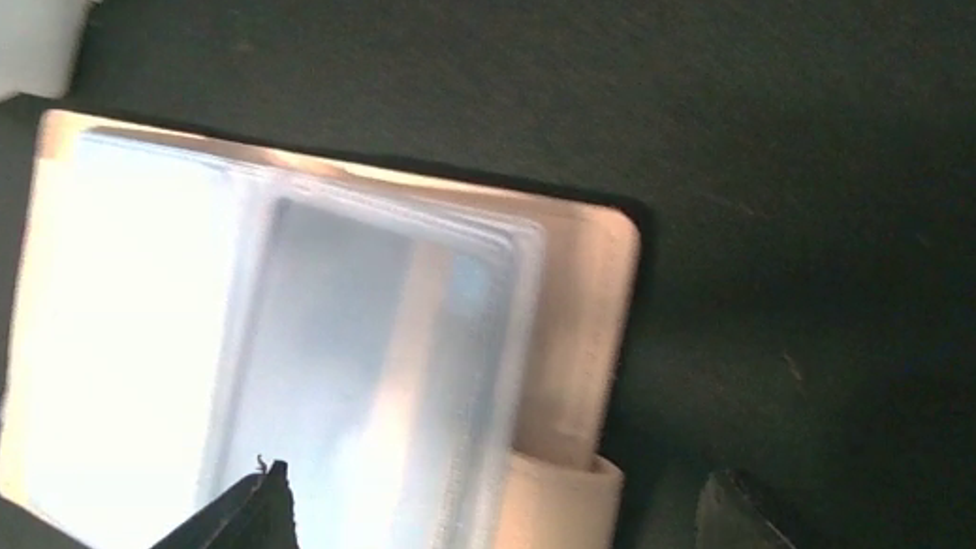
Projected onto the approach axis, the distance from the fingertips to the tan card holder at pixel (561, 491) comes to 17 mm.
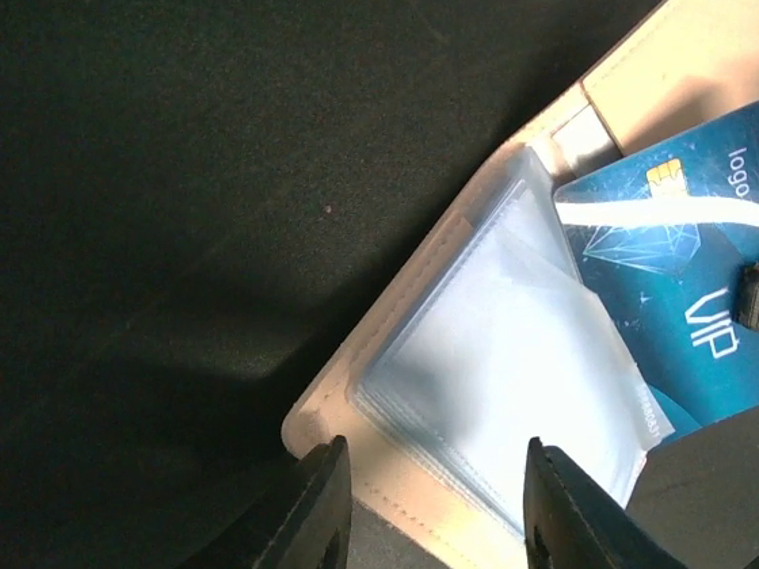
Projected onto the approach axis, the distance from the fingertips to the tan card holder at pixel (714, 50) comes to 72 mm.
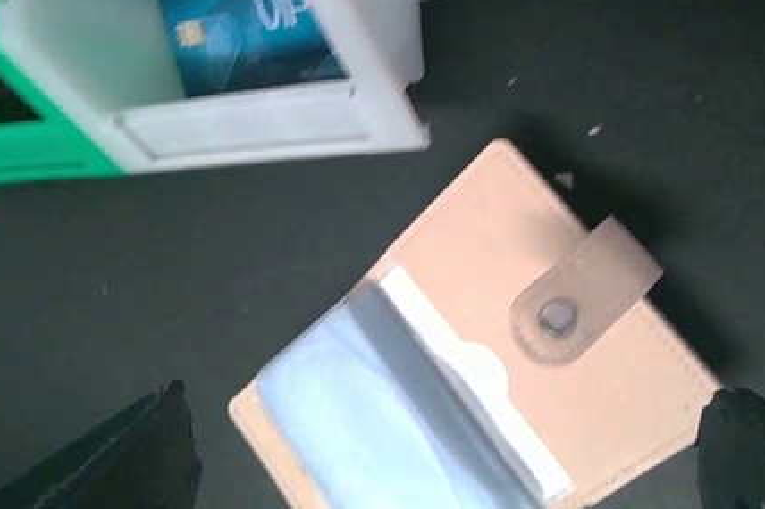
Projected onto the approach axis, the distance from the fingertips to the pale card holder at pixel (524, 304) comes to 82 mm.
